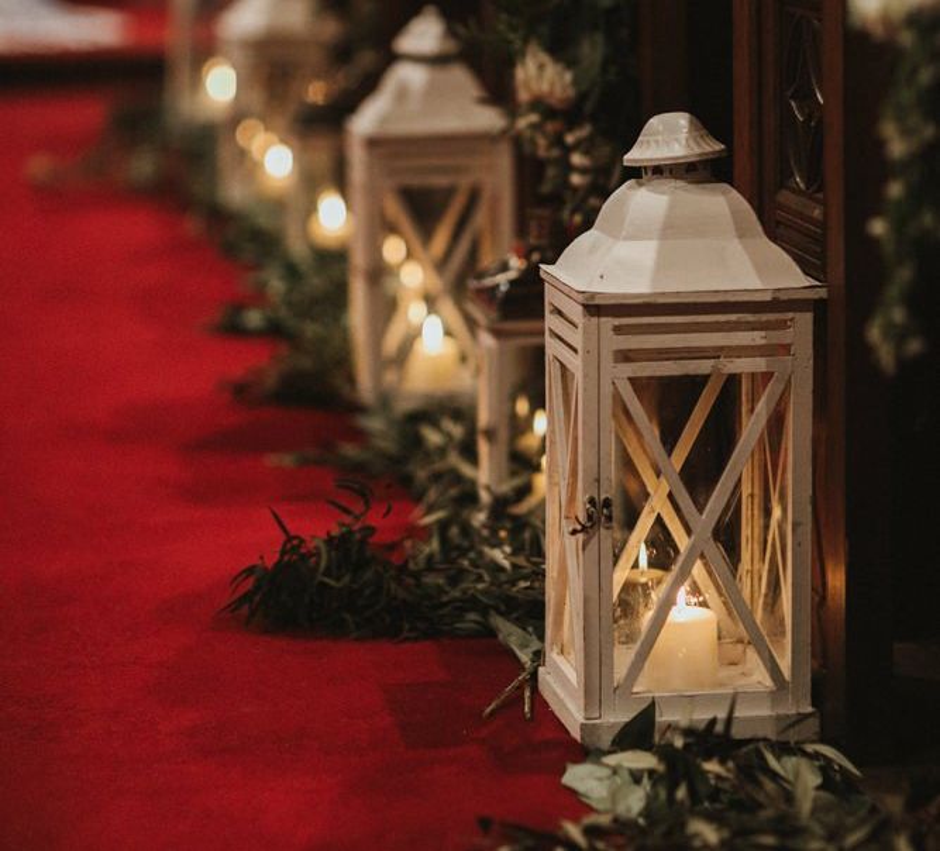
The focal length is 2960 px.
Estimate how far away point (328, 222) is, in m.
11.700
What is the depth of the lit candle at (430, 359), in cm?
897.7
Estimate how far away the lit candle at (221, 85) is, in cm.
1675.3
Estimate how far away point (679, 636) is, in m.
5.133
